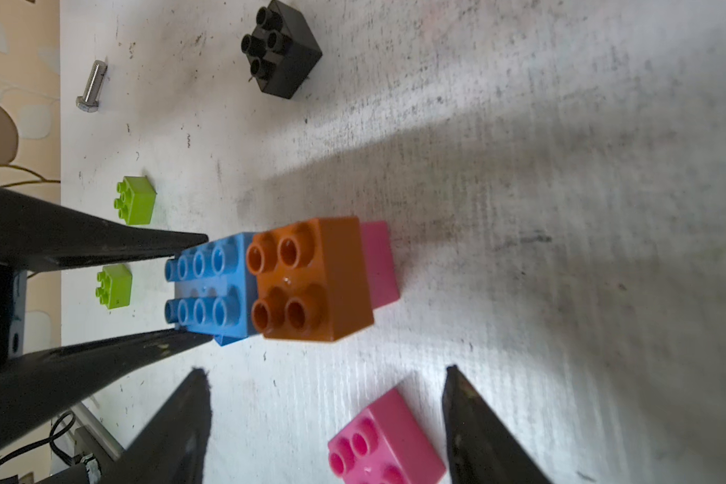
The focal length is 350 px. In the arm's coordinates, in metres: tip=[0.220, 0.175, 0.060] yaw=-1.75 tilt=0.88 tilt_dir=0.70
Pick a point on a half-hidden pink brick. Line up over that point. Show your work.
Half-hidden pink brick: at (380, 261)
Going straight down, the gripper lands at: (425, 339)
Error right in the image: about -0.015 m
Error up in the image: about 0.027 m
Image right, in the arm's axes = (cos(yaw), sin(yaw)) = (cos(-1.75), sin(-1.75)) = (-0.178, -0.984)
Image up, in the arm's axes = (-sin(yaw), cos(yaw)) = (0.984, -0.178)
Move = error right * image right + error up * image up = -0.015 * (-0.178, -0.984) + 0.027 * (0.984, -0.178) = (0.029, 0.010) m
Target = tip + move = (0.220, 0.175) + (0.029, 0.010) = (0.249, 0.185) m
Distance to move = sqrt(0.029^2 + 0.010^2) = 0.031 m
Lined up before moving (within 0.02 m)? 0.031 >= 0.02, so no
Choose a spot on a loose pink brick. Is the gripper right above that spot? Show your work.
Loose pink brick: at (386, 461)
Going straight down, the gripper lands at: (425, 339)
Error right in the image: about -0.007 m
Error up in the image: about -0.037 m
Image right, in the arm's axes = (cos(yaw), sin(yaw)) = (cos(-1.75), sin(-1.75)) = (-0.178, -0.984)
Image up, in the arm's axes = (-sin(yaw), cos(yaw)) = (0.984, -0.178)
Move = error right * image right + error up * image up = -0.007 * (-0.178, -0.984) + (-0.037) * (0.984, -0.178) = (-0.035, 0.013) m
Target = tip + move = (0.220, 0.175) + (-0.035, 0.013) = (0.185, 0.188) m
Distance to move = sqrt((-0.035)^2 + 0.013^2) = 0.037 m
Lined up (within 0.02 m)? 0.037 >= 0.02, so no
